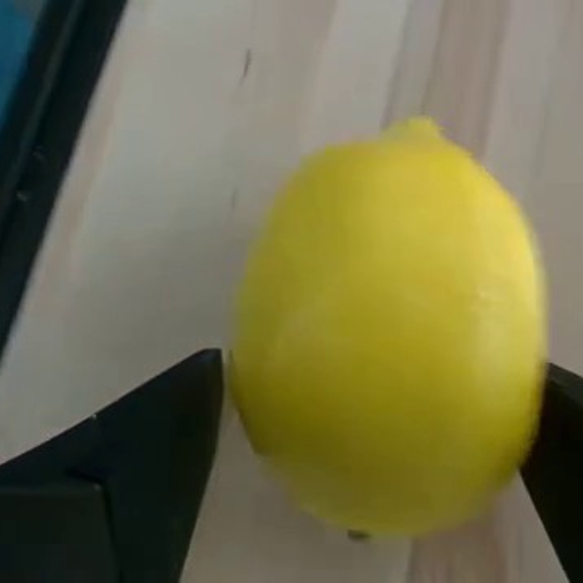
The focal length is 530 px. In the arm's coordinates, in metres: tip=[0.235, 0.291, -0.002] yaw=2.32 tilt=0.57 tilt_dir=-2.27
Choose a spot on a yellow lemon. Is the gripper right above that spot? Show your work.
Yellow lemon: pixel (389, 326)
Spot straight below the gripper: (376, 382)
Offset right in the picture ≈ 0.002 m
Offset up in the picture ≈ 0.006 m
Picture right, in the arm's axes = (cos(yaw), sin(yaw)) = (cos(2.32), sin(2.32)) = (-0.681, 0.732)
Picture up, in the arm's axes = (-sin(yaw), cos(yaw)) = (-0.732, -0.681)
Move = offset right × picture right + offset up × picture up = 0.002 × (-0.681, 0.732) + 0.006 × (-0.732, -0.681) = (-0.006, -0.003) m
Target = tip + move = (0.235, 0.291) + (-0.006, -0.003) = (0.229, 0.288) m
Distance to move = √((-0.006)² + (-0.003)²) = 0.007 m
Lined up (within 0.02 m)? 0.007 < 0.02, so yes
